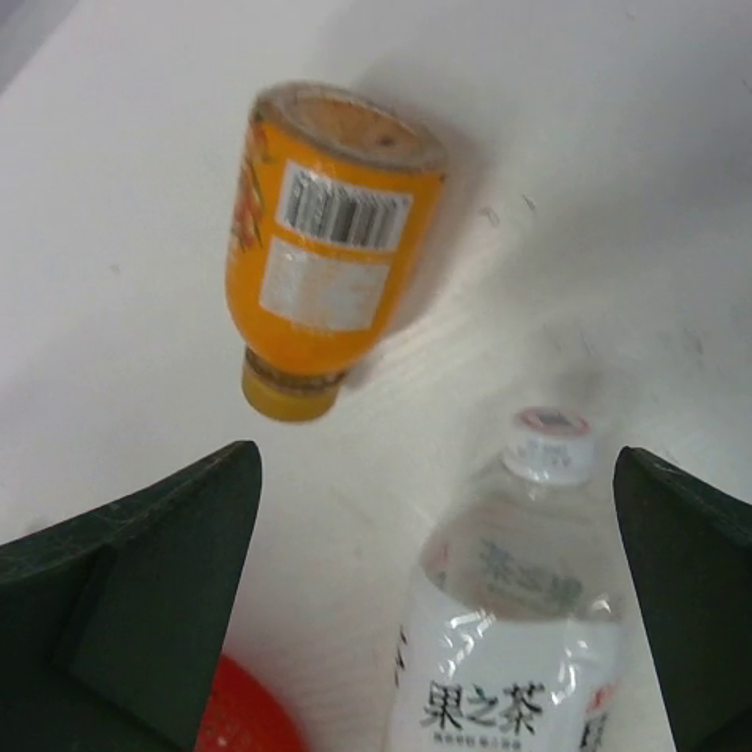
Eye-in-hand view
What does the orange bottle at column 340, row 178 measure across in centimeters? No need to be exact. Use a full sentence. The width across the orange bottle at column 340, row 178 works out to 6 cm.
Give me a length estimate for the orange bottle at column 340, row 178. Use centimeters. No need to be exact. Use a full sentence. Based on the photo, the length of the orange bottle at column 340, row 178 is estimated at 12 cm.
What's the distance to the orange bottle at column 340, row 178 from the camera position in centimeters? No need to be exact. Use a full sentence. The z-distance from the camera to the orange bottle at column 340, row 178 is 17 cm.
